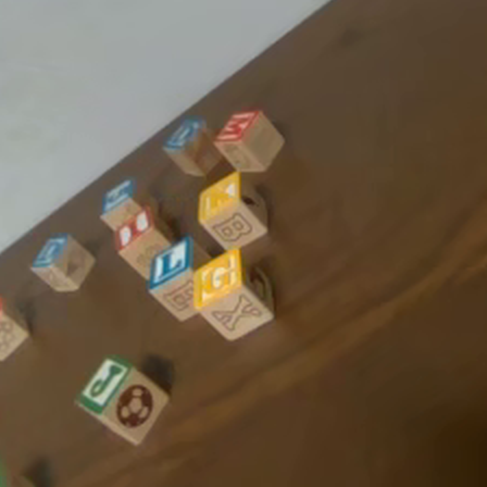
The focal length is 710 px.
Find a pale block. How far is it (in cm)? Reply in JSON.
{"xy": [233, 214], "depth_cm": 41.5}
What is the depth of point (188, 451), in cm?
33.5
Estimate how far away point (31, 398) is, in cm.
45.4
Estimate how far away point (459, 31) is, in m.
0.442
